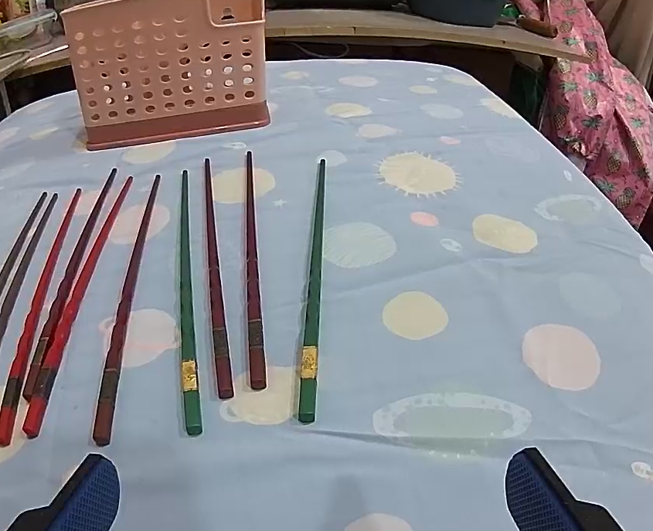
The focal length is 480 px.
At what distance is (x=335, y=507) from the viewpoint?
0.170m

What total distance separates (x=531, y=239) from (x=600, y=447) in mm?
162

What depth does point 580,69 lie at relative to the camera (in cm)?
91.5

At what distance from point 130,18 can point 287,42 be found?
1.459 ft

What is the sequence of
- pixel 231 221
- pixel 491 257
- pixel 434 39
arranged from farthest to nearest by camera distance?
pixel 434 39 > pixel 231 221 > pixel 491 257

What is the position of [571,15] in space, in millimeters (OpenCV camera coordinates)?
(602, -639, 961)

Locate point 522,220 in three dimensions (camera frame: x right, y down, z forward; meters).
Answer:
(0.143, -0.036, 0.330)

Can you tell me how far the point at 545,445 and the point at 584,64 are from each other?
1036 millimetres

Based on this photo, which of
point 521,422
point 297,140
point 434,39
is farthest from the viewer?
point 434,39

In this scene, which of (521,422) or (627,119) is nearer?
(521,422)

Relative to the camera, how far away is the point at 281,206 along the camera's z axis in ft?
1.099

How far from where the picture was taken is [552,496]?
83mm

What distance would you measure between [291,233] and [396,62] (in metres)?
0.465

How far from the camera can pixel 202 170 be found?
0.379 m

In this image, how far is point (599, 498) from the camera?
166mm

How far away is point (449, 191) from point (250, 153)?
16.6 centimetres

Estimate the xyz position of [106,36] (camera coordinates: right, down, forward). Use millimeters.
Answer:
(-193, -211, 362)

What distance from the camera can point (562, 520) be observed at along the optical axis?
0.250ft

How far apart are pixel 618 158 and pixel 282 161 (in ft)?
2.937

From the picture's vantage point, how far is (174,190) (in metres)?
0.356

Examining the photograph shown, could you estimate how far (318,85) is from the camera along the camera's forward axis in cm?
55.1

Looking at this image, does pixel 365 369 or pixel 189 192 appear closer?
pixel 365 369

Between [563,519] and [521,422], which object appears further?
[521,422]
